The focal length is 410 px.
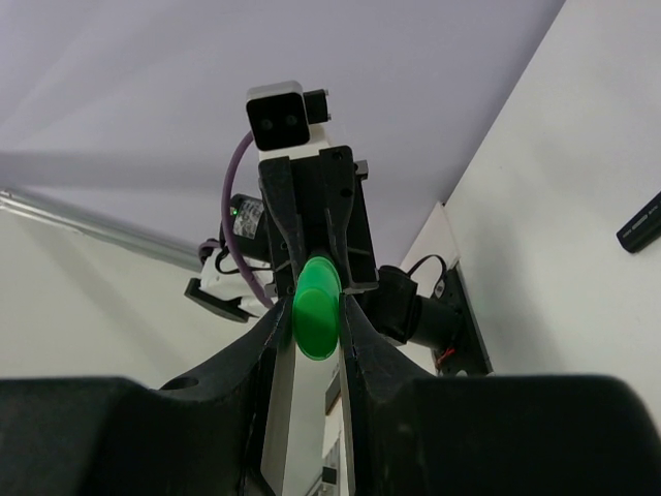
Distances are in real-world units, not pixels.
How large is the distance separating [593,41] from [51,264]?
992mm

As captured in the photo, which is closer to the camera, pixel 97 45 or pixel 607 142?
pixel 607 142

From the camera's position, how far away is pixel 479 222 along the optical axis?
22.58 inches

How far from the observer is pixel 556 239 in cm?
40.2

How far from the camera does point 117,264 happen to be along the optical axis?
839mm

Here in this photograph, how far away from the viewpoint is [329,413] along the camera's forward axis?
0.94 metres

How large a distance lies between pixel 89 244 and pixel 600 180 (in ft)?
2.81

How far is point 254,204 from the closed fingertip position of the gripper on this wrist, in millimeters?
236

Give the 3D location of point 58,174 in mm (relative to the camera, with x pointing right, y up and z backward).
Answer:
(-503, 141, -742)

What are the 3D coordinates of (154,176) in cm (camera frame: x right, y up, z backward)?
(-32.2, 13.5, -73.5)

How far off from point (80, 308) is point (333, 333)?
0.97m

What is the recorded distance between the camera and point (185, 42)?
1.991 ft

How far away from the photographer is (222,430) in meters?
0.06

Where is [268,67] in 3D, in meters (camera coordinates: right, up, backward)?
(-0.099, 0.282, -0.625)

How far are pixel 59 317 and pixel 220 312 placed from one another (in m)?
0.57

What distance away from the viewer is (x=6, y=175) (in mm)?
749

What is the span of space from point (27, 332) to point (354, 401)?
1137 mm

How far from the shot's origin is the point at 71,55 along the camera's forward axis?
0.62m

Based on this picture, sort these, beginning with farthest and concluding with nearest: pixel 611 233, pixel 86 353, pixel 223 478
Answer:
1. pixel 86 353
2. pixel 611 233
3. pixel 223 478

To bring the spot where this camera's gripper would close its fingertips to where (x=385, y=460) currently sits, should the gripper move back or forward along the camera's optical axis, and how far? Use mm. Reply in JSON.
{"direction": "back", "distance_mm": 100}

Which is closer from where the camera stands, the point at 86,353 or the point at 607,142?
the point at 607,142

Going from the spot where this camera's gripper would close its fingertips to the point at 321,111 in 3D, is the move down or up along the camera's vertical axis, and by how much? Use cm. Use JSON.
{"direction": "up", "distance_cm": 12.2}

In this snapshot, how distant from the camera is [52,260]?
0.84 meters

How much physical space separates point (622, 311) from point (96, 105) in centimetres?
76.0

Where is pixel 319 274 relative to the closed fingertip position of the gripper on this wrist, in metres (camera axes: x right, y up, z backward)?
(0.001, 0.011, 0.001)

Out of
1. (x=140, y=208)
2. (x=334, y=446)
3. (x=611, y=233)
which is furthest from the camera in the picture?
(x=334, y=446)

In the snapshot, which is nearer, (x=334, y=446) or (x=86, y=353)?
(x=334, y=446)
